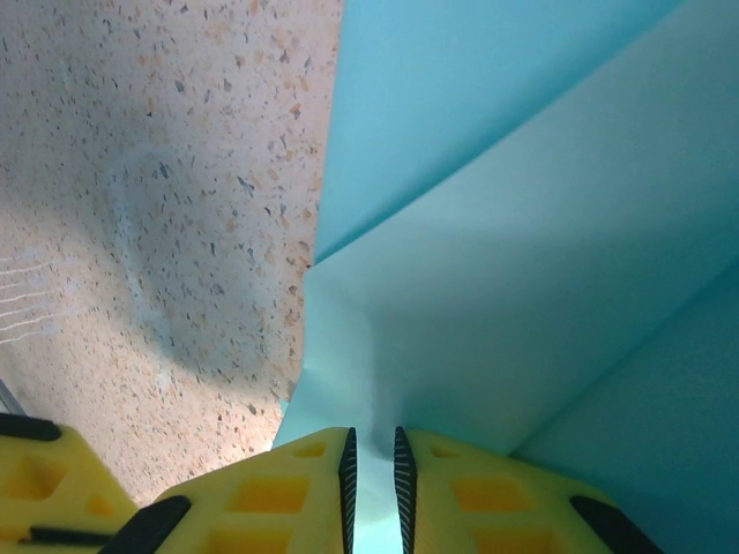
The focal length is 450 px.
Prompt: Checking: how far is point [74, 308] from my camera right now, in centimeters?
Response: 23cm

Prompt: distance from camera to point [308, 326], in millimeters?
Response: 103mm

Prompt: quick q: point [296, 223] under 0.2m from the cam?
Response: Yes

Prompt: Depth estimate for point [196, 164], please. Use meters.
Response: 0.12m

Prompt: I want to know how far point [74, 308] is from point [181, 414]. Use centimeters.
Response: 11cm

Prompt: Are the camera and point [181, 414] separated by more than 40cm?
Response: No

